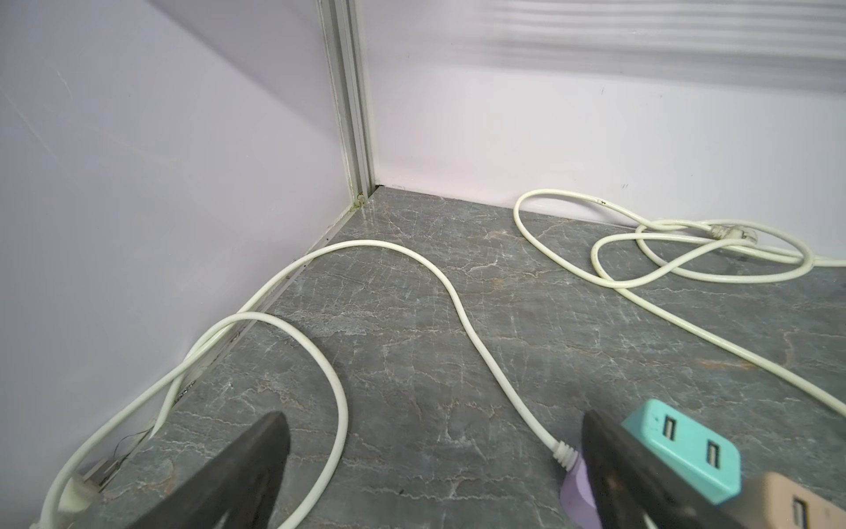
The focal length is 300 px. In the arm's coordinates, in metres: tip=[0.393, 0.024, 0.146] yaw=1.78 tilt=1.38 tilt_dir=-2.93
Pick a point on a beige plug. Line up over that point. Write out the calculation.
Beige plug: at (773, 504)
Spot straight below the gripper: below the image
Offset right in the image ~ 0.152 m
Offset up in the image ~ -0.004 m
Image right, in the arm's axes = (cos(yaw), sin(yaw)) = (cos(1.78), sin(1.78)) = (-0.208, 0.978)
Image up, in the arm's axes = (-sin(yaw), cos(yaw)) = (-0.978, -0.208)
Move = offset right * image right + offset up * image up = 0.152 * (-0.208, 0.978) + (-0.004) * (-0.978, -0.208) = (-0.028, 0.149) m
New position = tip + move = (0.393, 0.024) + (-0.028, 0.149) = (0.365, 0.173) m
Length of the move = sqrt((-0.028)**2 + 0.149**2) = 0.152 m
Lined up before moving (within 0.02 m)? 0.152 >= 0.02, so no
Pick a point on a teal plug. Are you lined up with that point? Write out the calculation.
Teal plug: at (694, 450)
Spot straight below the gripper: below the image
Offset right in the image ~ 0.131 m
Offset up in the image ~ 0.016 m
Image right, in the arm's axes = (cos(yaw), sin(yaw)) = (cos(1.78), sin(1.78)) = (-0.208, 0.978)
Image up, in the arm's axes = (-sin(yaw), cos(yaw)) = (-0.978, -0.208)
Move = offset right * image right + offset up * image up = 0.131 * (-0.208, 0.978) + 0.016 * (-0.978, -0.208) = (-0.043, 0.125) m
New position = tip + move = (0.393, 0.024) + (-0.043, 0.125) = (0.350, 0.149) m
Length of the move = sqrt((-0.043)**2 + 0.125**2) = 0.132 m
Lined up (within 0.02 m)? 0.132 >= 0.02, so no
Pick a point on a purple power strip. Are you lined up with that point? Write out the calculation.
Purple power strip: at (577, 494)
Spot straight below the gripper: below the image
Offset right in the image ~ 0.090 m
Offset up in the image ~ 0.015 m
Image right, in the arm's axes = (cos(yaw), sin(yaw)) = (cos(1.78), sin(1.78)) = (-0.208, 0.978)
Image up, in the arm's axes = (-sin(yaw), cos(yaw)) = (-0.978, -0.208)
Move = offset right * image right + offset up * image up = 0.090 * (-0.208, 0.978) + 0.015 * (-0.978, -0.208) = (-0.033, 0.085) m
New position = tip + move = (0.393, 0.024) + (-0.033, 0.085) = (0.360, 0.109) m
Length of the move = sqrt((-0.033)**2 + 0.085**2) = 0.091 m
Lined up (within 0.02 m)? 0.091 >= 0.02, so no
